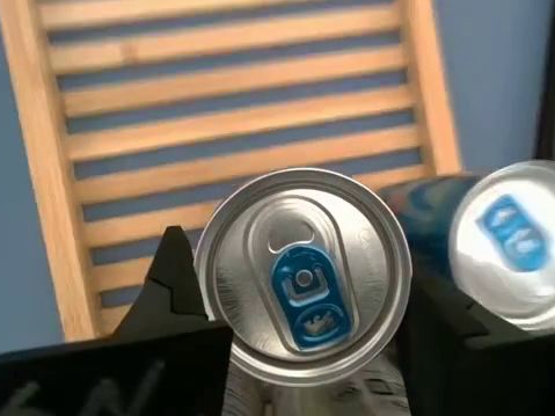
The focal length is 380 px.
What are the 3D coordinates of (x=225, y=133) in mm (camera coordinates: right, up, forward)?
(-33, 47, 238)

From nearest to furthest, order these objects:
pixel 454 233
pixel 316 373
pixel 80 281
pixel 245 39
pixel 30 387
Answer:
pixel 30 387 → pixel 316 373 → pixel 454 233 → pixel 80 281 → pixel 245 39

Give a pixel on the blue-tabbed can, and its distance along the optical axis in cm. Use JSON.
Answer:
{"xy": [513, 241], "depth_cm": 11.3}

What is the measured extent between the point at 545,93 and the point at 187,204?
0.856ft

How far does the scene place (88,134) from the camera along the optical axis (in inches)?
9.15

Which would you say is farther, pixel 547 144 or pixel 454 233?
pixel 547 144

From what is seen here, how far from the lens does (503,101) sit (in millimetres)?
256

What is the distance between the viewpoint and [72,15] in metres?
0.233

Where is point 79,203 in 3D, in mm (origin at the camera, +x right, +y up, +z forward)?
(-118, 3, 227)

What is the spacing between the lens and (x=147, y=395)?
0.180 ft

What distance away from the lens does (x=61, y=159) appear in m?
0.219

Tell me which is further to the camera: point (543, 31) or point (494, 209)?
point (543, 31)

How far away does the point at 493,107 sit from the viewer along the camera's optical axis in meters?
0.255

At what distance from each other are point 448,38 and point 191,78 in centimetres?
17.7

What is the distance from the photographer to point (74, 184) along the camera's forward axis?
0.748 feet

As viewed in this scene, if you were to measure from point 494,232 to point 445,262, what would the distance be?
1.8 cm

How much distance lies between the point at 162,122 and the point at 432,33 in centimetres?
18.3

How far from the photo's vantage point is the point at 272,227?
0.318 ft
